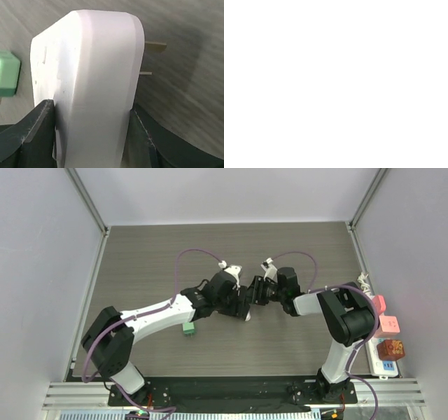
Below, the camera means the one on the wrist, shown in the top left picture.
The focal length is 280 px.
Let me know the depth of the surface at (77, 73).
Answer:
About 11.5 centimeters
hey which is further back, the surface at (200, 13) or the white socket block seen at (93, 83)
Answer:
The surface at (200, 13)
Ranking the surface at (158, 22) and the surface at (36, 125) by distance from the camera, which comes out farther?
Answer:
The surface at (158, 22)
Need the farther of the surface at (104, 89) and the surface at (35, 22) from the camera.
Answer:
The surface at (35, 22)
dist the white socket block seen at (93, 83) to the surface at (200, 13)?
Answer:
About 7.3 centimeters
